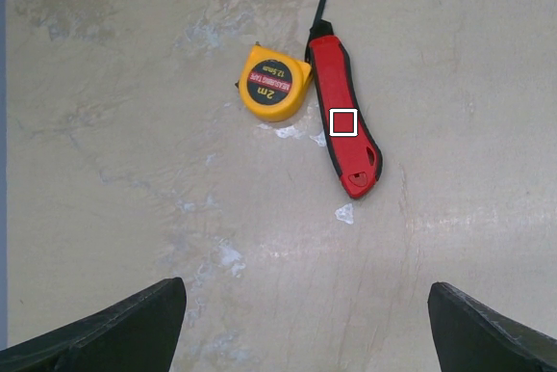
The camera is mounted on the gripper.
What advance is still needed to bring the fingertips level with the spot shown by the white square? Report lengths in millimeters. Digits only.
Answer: 207
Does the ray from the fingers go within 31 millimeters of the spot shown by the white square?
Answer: No.
